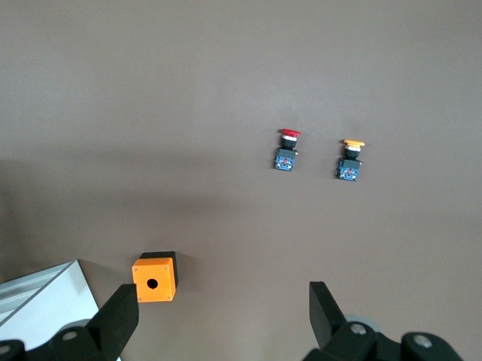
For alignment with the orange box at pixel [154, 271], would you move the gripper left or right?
Confirmed: left.
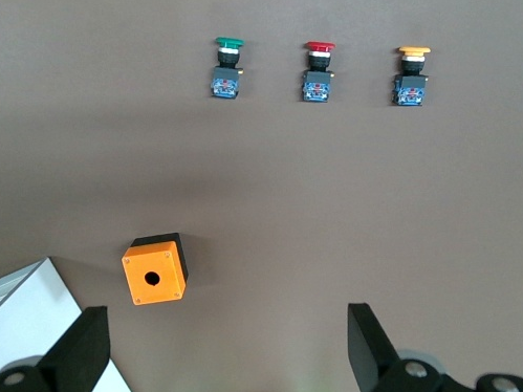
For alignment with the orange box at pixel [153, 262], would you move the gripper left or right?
Confirmed: left.
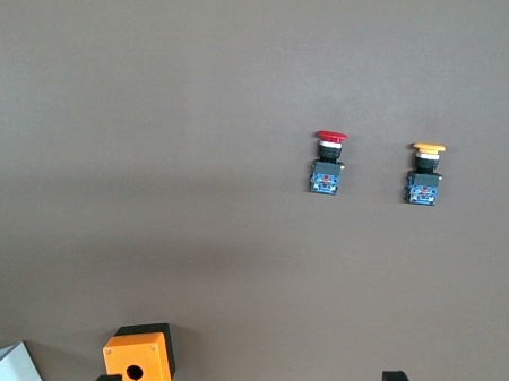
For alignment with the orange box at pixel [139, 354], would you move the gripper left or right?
Confirmed: left.
